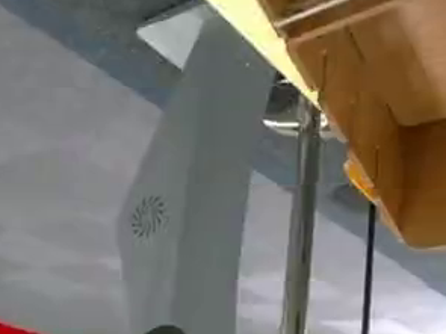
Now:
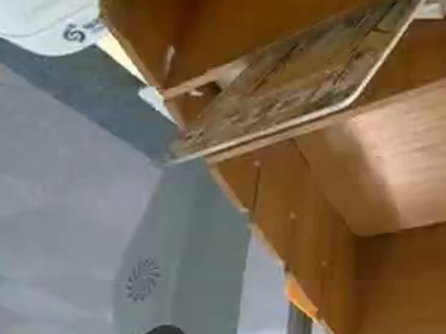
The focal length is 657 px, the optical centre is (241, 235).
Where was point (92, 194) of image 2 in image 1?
[89, 138]
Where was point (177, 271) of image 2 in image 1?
[182, 208]
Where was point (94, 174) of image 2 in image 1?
[91, 117]
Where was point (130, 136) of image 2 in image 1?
[128, 78]
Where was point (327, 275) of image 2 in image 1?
[379, 159]
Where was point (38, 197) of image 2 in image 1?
[35, 141]
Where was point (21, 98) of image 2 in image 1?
[18, 39]
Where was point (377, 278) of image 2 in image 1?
[421, 164]
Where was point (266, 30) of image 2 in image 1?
out of view
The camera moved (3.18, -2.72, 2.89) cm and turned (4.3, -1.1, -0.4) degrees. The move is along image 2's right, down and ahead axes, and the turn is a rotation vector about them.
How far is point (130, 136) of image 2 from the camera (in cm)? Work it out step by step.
Same point in image 1: (128, 78)
Lens distortion: small
Corrected for the turn = (128, 78) rotated by (-4.3, 1.1, 0.4) degrees = (143, 129)
Parallax in x = 143 − 130 = 13 px
Pixels from centre = 143 − 241 = -98 px
Depth = (focal length × move right − pixels from centre × move ahead) ÷ parallax = (657 × 3.18 − (-98) × 2.89) ÷ 13 = (2089.26 − (-283.22)) ÷ 13 = 2372.48 ÷ 13 = 182.5 cm
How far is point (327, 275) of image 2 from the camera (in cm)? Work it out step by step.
Same point in image 1: (379, 159)
Lens distortion: small
Corrected for the turn = (379, 159) rotated by (-4.3, 1.1, 0.4) degrees = (392, 209)
Parallax in y = 209 − 275 = -66 px
Pixels from centre = 209 − 235 = -26 px
Depth = (focal length × move down − pixels from centre × move ahead) ÷ parallax = (657 × (-2.72) − (-26) × 2.89) ÷ (-66) = (-1787.04 − (-75.14)) ÷ (-66) = -1711.9 ÷ (-66) = 25.9 cm
